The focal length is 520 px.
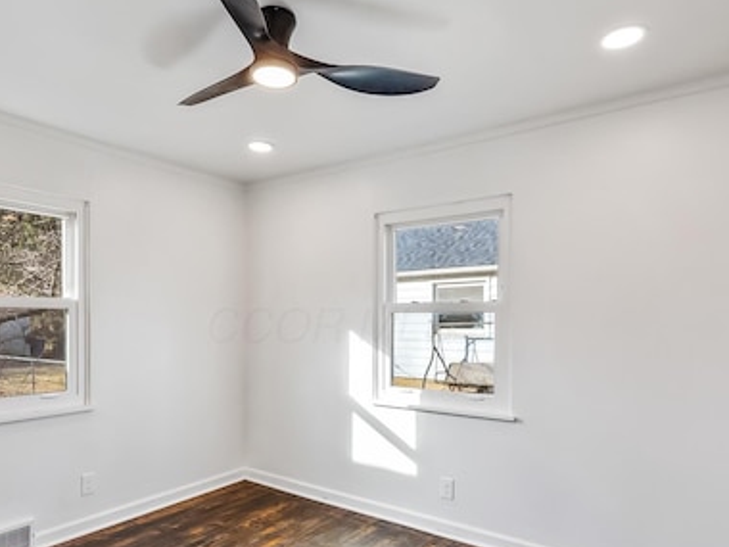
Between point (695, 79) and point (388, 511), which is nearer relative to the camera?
point (695, 79)

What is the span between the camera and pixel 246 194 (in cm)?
431

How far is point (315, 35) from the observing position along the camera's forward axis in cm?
217

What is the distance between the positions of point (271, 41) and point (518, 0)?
892 mm

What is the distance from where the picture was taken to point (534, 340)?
9.71 feet

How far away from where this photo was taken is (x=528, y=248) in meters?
3.03

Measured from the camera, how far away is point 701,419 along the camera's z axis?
249cm

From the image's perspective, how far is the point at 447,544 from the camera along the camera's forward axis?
3000mm

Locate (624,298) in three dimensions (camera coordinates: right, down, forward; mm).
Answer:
(1310, 143, 2724)

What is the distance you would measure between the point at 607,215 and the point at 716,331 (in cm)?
75

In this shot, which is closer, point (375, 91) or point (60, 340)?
point (375, 91)

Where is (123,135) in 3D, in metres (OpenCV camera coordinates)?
(-1.48, -0.83, 3.17)

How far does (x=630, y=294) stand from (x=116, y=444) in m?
3.19

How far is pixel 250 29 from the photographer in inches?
68.7

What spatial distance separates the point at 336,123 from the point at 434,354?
5.14 ft

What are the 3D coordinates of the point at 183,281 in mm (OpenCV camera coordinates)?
(-1349, 70, 3746)

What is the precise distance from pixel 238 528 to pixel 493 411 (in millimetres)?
1765

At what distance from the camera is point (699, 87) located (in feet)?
8.61

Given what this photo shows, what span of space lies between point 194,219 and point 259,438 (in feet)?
5.96

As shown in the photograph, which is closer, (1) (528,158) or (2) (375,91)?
(2) (375,91)

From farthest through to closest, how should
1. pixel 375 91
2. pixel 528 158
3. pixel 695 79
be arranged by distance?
pixel 528 158 → pixel 695 79 → pixel 375 91

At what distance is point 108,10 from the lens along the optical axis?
1.94m

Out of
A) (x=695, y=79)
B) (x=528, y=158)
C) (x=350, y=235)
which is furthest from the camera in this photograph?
(x=350, y=235)
